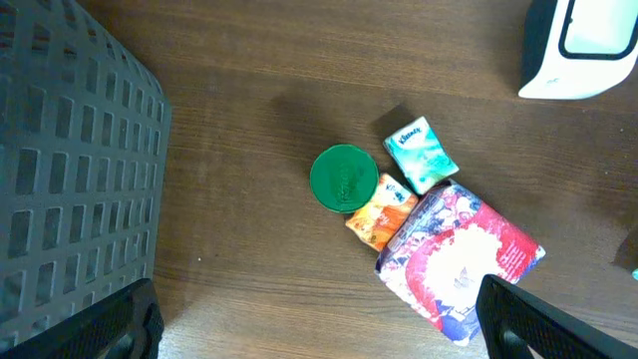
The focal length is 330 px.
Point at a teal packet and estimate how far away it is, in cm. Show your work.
Position in the image: (413, 146)
Opposite edges: (402, 129), (438, 181)
Apparent span = √((438 − 402)² + (181 − 129)²) = 63 px
Real span ≈ 7.1 cm
Depth = focal length × real span ÷ apparent span = 330 × 7.1 ÷ 63 = 37.2 cm
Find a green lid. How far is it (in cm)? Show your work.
Position in the image: (344, 173)
Opposite edges: (316, 160), (371, 197)
Apparent span = √((371 − 316)² + (197 − 160)²) = 66 px
Real span ≈ 6.4 cm
Depth = focal length × real span ÷ apparent span = 330 × 6.4 ÷ 66 = 32.0 cm
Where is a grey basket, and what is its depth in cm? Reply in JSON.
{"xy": [85, 108], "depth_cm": 24.0}
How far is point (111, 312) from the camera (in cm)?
7.5
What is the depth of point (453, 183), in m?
0.34
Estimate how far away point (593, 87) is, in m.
0.35
